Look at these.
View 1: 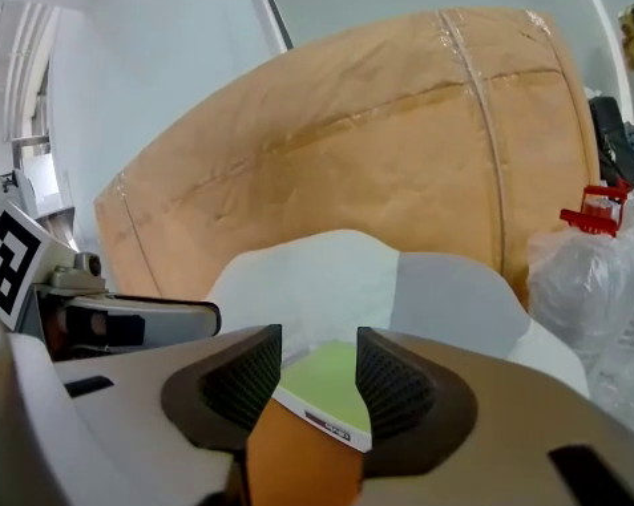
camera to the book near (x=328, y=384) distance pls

Approximately 26.9cm

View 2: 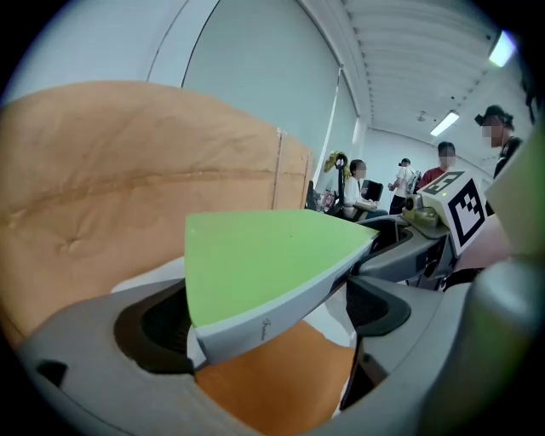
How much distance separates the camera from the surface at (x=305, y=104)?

Approximately 88.5cm

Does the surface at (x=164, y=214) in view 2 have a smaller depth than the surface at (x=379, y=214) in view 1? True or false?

True

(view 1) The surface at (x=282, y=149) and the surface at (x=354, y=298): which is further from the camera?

The surface at (x=282, y=149)

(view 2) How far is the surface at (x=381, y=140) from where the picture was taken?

Approximately 261.9cm

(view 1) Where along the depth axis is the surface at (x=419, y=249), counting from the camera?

Approximately 44.8cm

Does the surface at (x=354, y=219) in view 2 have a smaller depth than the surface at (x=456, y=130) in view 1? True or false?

False

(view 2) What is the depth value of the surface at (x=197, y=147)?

Approximately 29.8cm

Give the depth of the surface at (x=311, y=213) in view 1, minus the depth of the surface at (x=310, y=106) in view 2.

-45.4cm

